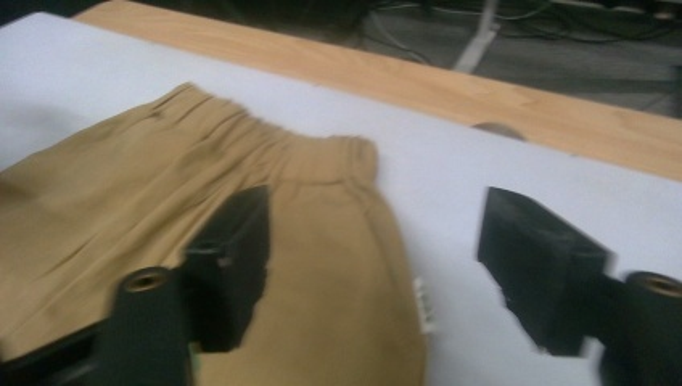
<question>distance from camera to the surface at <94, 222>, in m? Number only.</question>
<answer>0.211</answer>
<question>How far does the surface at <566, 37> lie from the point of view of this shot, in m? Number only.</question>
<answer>1.540</answer>
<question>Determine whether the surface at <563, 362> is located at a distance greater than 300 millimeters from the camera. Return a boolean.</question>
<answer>false</answer>
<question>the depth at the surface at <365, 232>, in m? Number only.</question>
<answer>0.191</answer>
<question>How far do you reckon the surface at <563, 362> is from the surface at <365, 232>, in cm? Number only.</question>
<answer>10.8</answer>
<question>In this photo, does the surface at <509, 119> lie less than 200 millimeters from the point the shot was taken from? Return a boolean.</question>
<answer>false</answer>
